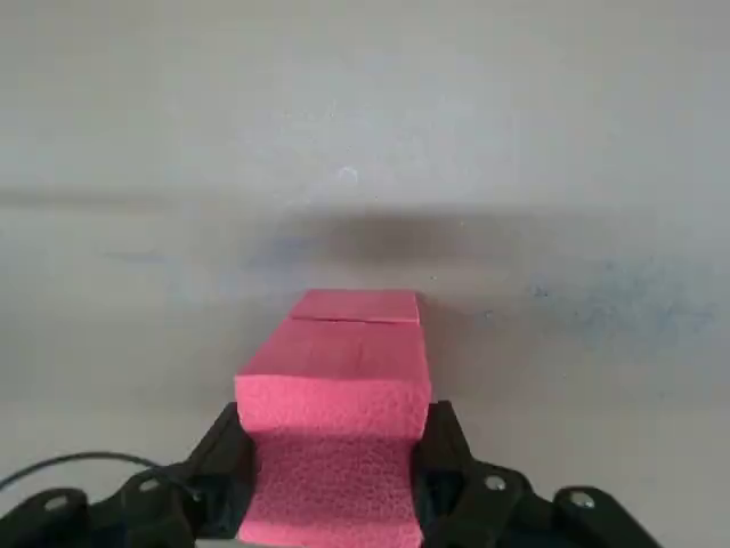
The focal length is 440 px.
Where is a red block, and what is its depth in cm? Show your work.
Location: (333, 396)
Edges: (241, 417), (425, 420)
Span in the image = √((425 − 241)² + (420 − 417)²) = 184 px
True span ≈ 5.2 cm
Depth = focal length × true span ÷ span in the image = 440 × 5.2 ÷ 184 = 12.4 cm
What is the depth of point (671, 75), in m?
0.228
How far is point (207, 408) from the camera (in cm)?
27.4
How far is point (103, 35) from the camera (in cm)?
23.6
